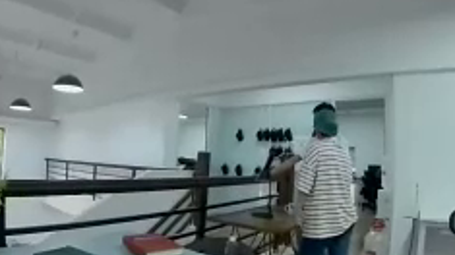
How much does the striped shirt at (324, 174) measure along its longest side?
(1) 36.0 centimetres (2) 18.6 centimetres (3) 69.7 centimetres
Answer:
(3) 69.7 centimetres
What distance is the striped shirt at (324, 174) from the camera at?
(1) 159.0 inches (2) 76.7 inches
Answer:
(2) 76.7 inches
